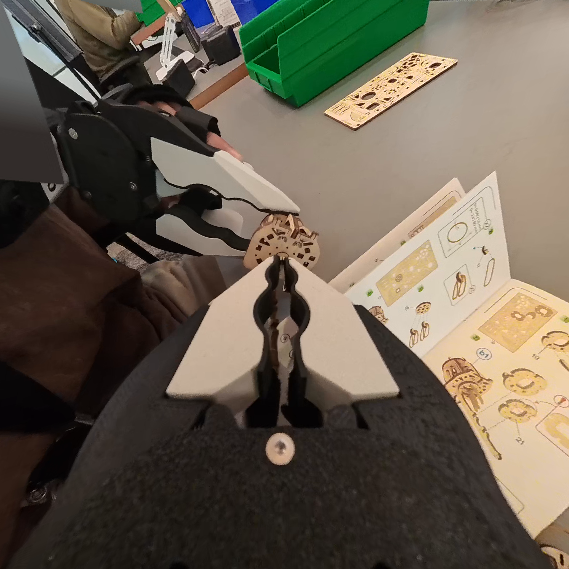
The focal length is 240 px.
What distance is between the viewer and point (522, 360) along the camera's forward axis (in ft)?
0.50

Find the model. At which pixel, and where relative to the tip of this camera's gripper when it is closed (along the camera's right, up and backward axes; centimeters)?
[281,246], offset (-0.1, 0.9, 0.2)

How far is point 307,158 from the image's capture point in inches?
13.79

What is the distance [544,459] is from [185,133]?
0.27m

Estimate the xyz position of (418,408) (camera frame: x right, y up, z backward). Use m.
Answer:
(0.034, -0.031, -0.061)

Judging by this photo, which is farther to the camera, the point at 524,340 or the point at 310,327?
the point at 524,340

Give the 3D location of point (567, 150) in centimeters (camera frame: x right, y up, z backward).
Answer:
(25.2, 12.0, -21.2)

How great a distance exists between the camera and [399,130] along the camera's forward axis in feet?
1.01

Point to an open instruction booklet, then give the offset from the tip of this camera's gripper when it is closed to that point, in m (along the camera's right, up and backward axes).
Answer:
(461, 308), offset (0.128, -0.032, -0.019)

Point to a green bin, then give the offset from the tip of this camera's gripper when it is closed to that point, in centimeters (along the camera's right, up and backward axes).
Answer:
(323, 46), offset (6.3, 36.2, -22.6)

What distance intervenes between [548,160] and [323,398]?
0.30 meters

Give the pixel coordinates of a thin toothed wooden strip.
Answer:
[273,337]

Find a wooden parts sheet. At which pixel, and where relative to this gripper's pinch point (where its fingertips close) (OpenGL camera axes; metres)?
(391, 89), offset (0.159, 0.274, -0.201)

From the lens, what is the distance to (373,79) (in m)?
0.38

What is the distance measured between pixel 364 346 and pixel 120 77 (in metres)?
1.74

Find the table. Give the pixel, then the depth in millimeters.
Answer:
[369,169], 293 millimeters

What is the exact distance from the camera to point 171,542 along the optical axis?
1.51 inches

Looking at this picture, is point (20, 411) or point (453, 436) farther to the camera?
point (20, 411)

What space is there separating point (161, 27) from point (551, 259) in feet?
6.84

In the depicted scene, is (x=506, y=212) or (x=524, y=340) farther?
(x=506, y=212)

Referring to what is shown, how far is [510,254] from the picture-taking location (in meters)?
0.19

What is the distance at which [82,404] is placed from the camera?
18.7 cm

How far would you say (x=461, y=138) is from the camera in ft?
0.86
